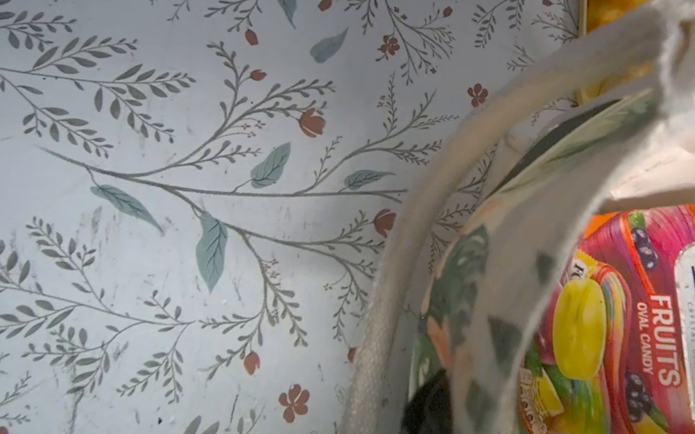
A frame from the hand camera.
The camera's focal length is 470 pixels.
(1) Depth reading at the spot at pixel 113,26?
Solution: About 0.293 m.
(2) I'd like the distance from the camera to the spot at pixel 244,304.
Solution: About 0.288 m.
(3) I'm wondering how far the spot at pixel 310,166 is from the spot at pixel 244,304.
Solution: About 0.081 m.
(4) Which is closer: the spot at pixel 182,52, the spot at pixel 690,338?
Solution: The spot at pixel 690,338.
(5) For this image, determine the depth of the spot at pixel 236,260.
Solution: About 0.289 m.
